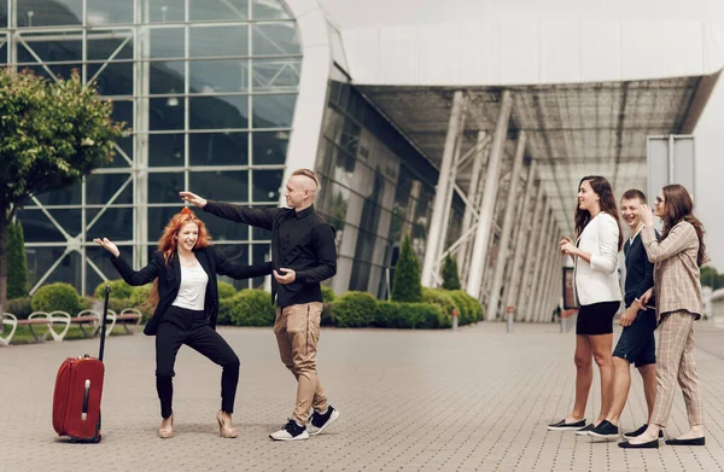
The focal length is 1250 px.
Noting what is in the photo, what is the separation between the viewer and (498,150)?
40594 mm

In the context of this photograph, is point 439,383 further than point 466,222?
No

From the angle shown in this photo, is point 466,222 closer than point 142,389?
No

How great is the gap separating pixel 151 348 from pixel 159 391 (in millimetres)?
13443

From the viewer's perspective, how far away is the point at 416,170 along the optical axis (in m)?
49.3

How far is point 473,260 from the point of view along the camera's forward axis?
40375mm

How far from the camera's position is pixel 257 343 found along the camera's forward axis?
2391 centimetres

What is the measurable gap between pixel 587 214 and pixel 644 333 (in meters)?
1.06

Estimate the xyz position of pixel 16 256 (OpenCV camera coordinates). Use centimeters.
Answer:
(-901, 53, 3259)

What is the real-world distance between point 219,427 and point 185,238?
1.56m

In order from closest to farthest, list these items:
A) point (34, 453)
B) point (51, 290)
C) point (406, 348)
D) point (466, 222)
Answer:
point (34, 453) → point (406, 348) → point (51, 290) → point (466, 222)

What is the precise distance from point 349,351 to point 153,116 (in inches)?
645

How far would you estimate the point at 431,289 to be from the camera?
3581cm

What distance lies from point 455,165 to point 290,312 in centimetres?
3226

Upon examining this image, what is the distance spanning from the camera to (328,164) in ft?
119

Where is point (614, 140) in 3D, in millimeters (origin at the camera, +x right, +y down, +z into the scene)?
(9534, -3595, 47188)

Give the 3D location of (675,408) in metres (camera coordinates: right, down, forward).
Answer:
(2.89, 1.59, 11.55)

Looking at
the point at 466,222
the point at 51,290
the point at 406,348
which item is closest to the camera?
the point at 406,348

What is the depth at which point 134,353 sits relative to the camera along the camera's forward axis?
67.9ft

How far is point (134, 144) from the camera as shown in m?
35.8

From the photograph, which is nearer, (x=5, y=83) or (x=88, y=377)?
(x=88, y=377)

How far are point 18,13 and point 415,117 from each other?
13.1m

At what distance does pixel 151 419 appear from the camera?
415 inches
